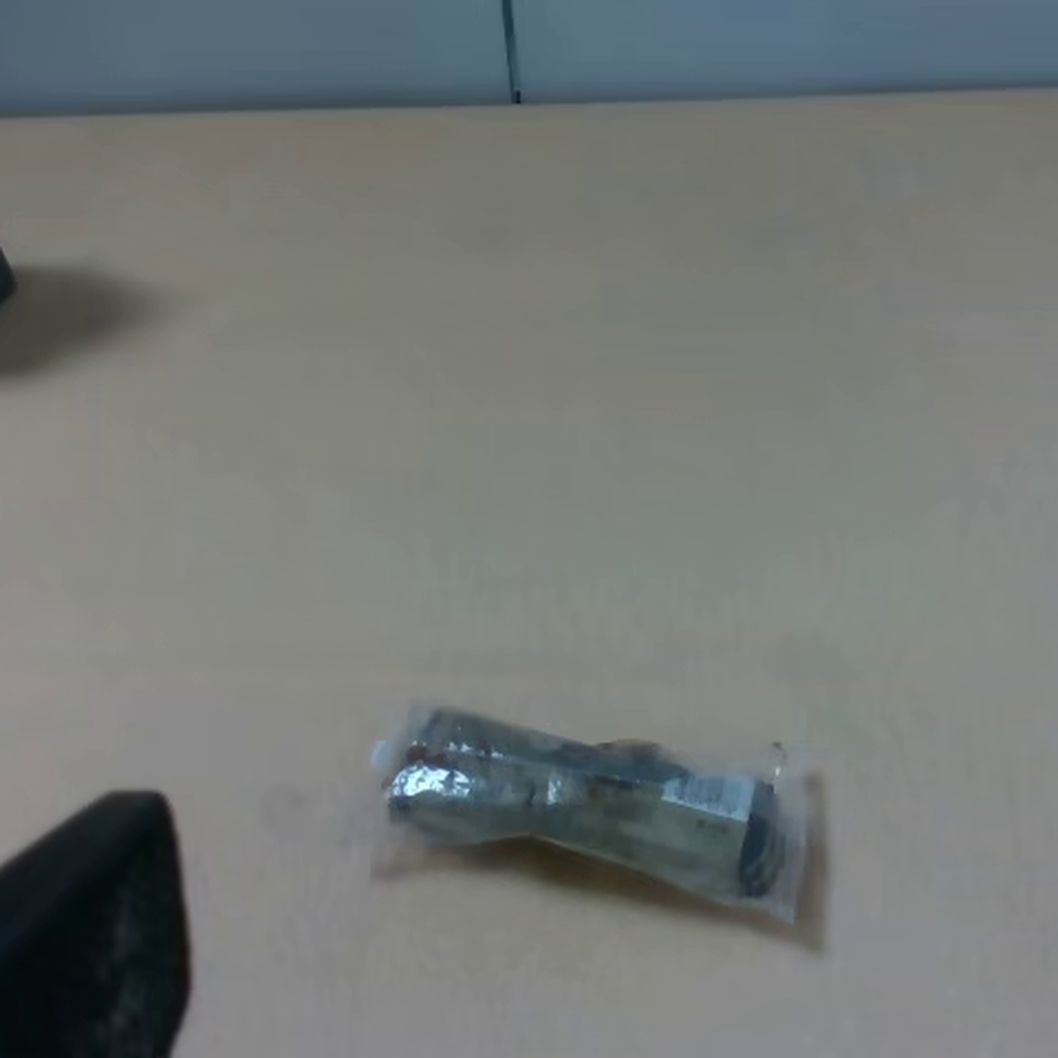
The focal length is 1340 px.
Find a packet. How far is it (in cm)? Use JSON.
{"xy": [598, 799], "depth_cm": 37.5}
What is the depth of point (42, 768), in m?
0.42
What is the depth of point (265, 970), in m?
0.38
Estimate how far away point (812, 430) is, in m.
0.52
